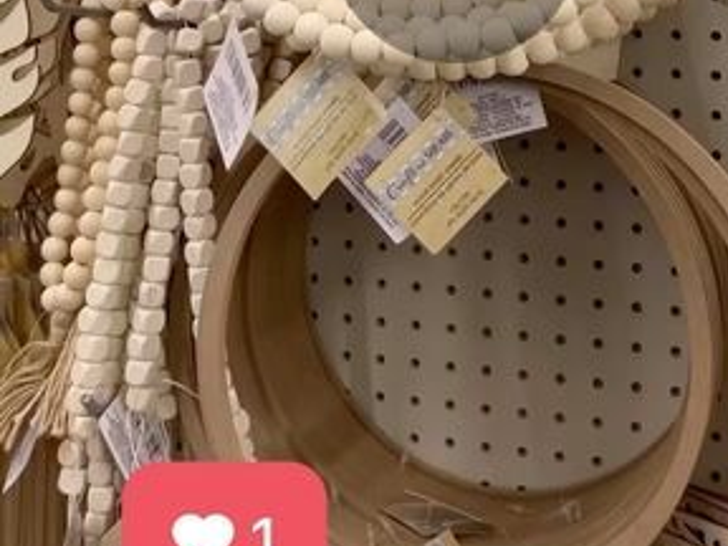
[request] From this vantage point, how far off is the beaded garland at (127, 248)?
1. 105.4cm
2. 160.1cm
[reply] 1
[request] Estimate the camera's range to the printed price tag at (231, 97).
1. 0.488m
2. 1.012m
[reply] 2
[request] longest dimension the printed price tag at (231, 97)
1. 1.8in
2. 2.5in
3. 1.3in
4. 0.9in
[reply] 2
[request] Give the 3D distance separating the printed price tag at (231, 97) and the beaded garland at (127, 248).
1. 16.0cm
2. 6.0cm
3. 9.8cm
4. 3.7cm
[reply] 3
